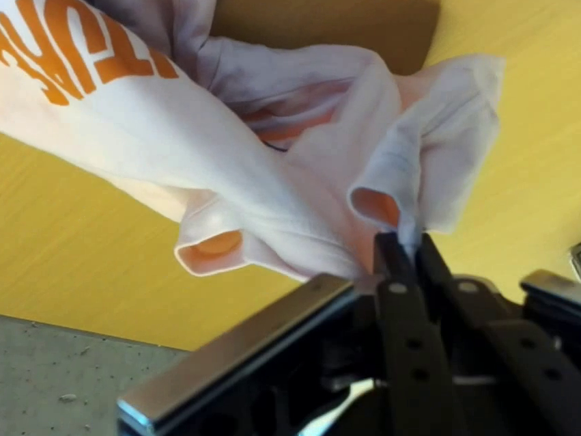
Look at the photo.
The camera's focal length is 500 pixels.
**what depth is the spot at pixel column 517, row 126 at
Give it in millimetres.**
It's 372 millimetres away.

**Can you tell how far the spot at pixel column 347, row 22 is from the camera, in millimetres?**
The depth is 278 millimetres.

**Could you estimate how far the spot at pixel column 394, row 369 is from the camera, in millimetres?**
I'd say 89 millimetres.

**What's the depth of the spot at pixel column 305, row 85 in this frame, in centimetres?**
23.9 centimetres or so.

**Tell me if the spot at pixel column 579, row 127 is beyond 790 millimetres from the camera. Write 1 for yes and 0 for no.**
0

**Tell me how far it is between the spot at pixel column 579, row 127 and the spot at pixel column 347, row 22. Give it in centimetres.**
Looks like 22.4 centimetres.

